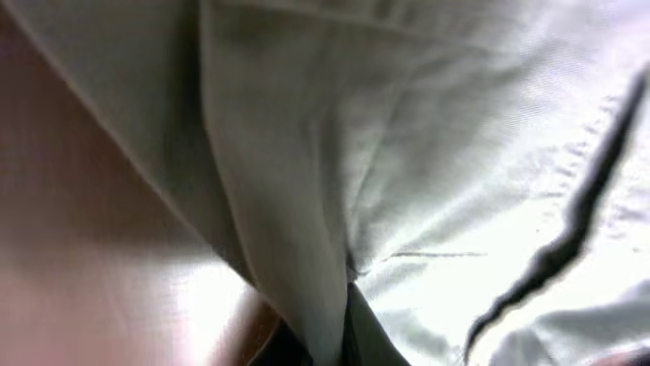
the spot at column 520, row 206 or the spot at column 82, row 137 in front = spot at column 82, row 137
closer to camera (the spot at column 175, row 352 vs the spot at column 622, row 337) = spot at column 175, row 352
